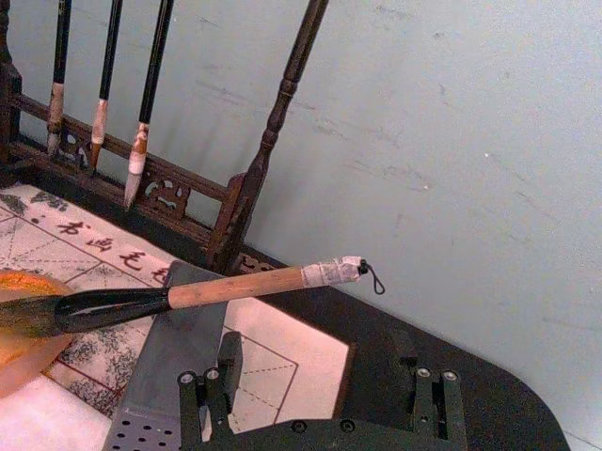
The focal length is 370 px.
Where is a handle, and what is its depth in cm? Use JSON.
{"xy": [335, 272], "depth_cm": 20.4}
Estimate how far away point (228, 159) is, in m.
0.435
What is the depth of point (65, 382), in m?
0.235
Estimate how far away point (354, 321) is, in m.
0.403
